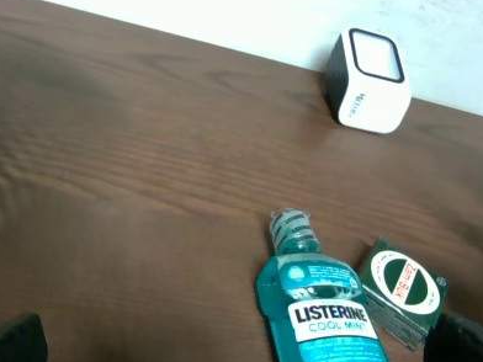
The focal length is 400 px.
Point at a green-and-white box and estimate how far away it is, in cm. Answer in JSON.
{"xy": [403, 288], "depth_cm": 29.4}
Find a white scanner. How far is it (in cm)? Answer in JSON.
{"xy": [367, 79], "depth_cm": 47.1}
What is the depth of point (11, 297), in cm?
23.2
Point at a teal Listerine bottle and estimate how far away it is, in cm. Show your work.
Position in the image: (327, 329)
Opposite edges: (273, 345), (365, 305)
Span in pixels = sqrt((365 - 273)^2 + (345 - 305)^2) = 100 px
Physical span ≈ 6.4 cm
Depth = focal length * physical span / span in pixels = 400 * 6.4 / 100 = 25.6 cm
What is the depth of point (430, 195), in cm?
44.9
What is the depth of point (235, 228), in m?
0.324
